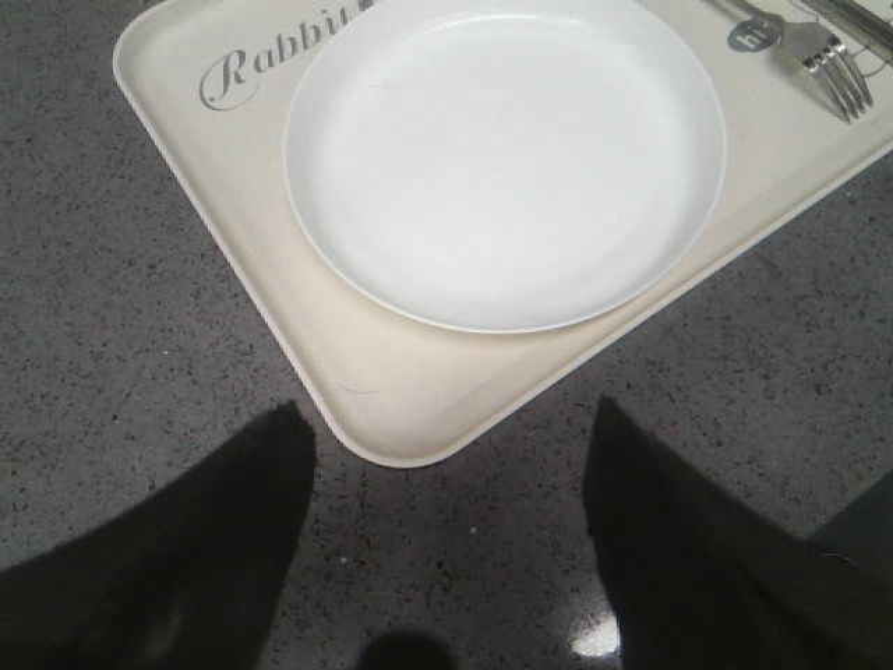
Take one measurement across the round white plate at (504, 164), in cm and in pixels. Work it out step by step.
Real size ≈ 18.2 cm
Edges: (285, 166), (723, 166)
Size in pixels = 723 - 285 = 438 px
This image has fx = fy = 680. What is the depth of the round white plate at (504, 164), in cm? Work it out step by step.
Distance from the camera = focal length · real size / size in pixels = 680 · 18.2 / 438 = 28.3 cm
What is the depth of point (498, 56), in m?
0.327
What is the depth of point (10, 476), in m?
0.261
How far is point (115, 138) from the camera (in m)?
0.325
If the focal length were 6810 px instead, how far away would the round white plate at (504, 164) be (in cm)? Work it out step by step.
Distance from the camera = focal length · real size / size in pixels = 6810 · 18.2 / 438 = 283.0 cm
